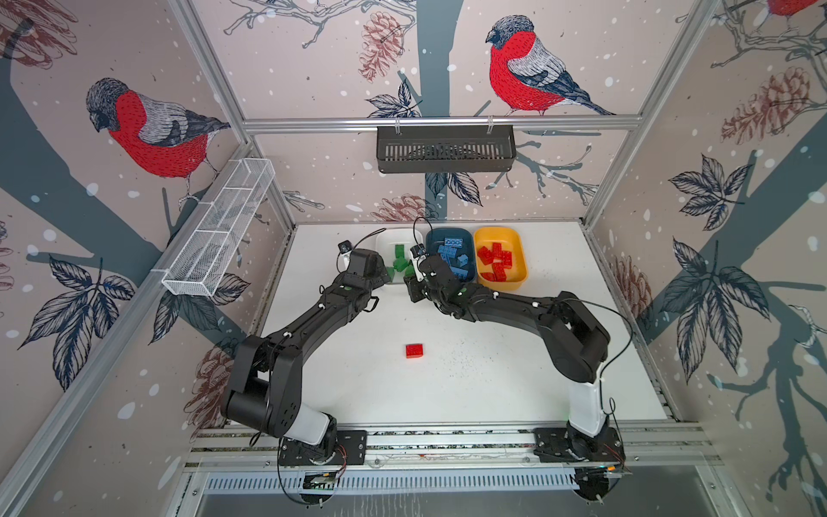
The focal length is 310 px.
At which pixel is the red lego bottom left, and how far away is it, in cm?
(413, 350), 89.3 cm
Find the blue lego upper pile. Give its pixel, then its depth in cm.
(458, 243), 115.2 cm
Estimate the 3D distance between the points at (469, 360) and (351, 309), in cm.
42.2
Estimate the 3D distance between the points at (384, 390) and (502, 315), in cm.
43.6
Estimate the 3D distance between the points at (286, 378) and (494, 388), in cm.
58.6
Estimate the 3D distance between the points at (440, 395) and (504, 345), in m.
0.237
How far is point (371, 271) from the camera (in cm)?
71.8
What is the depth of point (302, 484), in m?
0.706
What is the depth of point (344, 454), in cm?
73.1
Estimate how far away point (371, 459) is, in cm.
73.6
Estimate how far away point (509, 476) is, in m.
0.713
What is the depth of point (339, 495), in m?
0.703
